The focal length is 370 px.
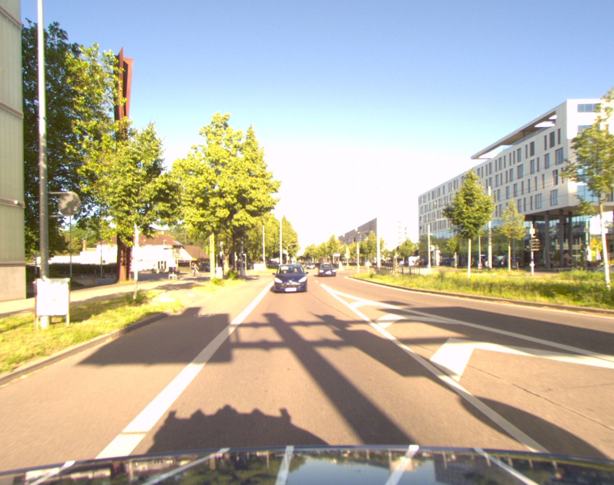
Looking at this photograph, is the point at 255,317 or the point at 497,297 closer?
the point at 255,317

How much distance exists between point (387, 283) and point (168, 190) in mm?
14785

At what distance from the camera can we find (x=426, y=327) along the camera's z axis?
8.80 meters

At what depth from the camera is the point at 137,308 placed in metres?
13.0

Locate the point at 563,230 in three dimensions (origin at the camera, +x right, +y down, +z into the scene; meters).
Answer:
(45.75, -2.00, 68.35)

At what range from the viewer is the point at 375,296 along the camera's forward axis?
1663 cm

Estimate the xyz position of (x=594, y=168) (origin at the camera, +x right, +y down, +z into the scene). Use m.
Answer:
(10.09, -2.56, 13.63)

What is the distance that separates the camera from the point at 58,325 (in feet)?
30.7

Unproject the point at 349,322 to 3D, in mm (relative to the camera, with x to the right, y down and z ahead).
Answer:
(1104, 2162, 9721)

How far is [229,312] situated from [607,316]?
1079 centimetres

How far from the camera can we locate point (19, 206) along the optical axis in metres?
14.1

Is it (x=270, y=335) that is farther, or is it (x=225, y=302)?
(x=225, y=302)

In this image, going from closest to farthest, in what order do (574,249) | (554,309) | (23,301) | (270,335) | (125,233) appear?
(270,335), (554,309), (23,301), (125,233), (574,249)

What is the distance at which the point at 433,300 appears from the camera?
47.8 feet

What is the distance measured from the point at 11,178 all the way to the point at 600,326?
19.4 metres

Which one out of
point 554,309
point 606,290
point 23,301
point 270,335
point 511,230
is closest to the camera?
point 270,335

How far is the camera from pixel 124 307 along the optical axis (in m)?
13.4

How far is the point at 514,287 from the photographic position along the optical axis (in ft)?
49.8

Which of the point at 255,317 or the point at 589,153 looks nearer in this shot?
the point at 255,317

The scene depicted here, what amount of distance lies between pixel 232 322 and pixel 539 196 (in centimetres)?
7827

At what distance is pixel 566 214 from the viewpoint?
251 feet

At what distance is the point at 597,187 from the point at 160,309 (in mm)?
15268

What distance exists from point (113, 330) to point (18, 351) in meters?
2.30
